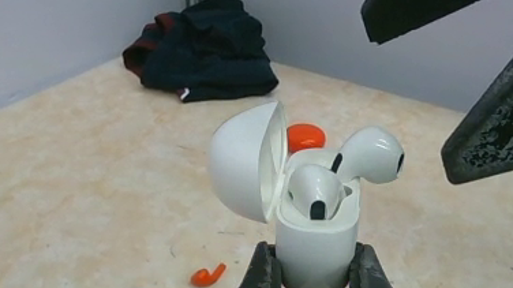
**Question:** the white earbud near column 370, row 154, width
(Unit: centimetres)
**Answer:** 1.6 centimetres

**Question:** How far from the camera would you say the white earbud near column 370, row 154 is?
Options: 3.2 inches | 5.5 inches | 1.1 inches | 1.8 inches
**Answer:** 5.5 inches

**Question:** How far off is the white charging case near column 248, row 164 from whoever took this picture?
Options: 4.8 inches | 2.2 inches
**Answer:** 4.8 inches

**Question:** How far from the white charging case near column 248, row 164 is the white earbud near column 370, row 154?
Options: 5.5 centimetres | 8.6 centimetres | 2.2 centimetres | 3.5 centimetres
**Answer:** 3.5 centimetres

